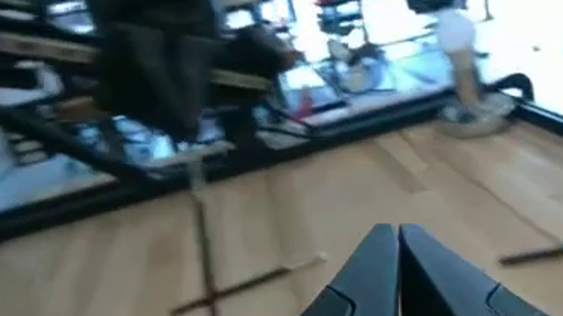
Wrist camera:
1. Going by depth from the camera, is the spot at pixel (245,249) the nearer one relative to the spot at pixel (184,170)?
Yes.
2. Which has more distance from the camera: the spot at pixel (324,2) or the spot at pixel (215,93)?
The spot at pixel (324,2).
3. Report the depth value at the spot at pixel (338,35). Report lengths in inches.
169.7 inches.
